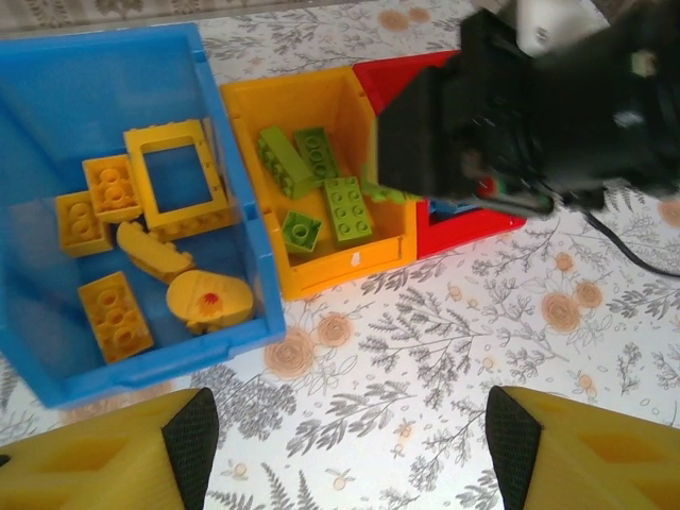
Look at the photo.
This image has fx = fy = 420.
Which side of the orange lego seen at [109, 303] is the green lego seen at [282, 159] not on, left or right?

left

What sign is the orange lego seen at [109, 303]'s horizontal offset from centre if rightward counts as positive, negative or positive?

negative

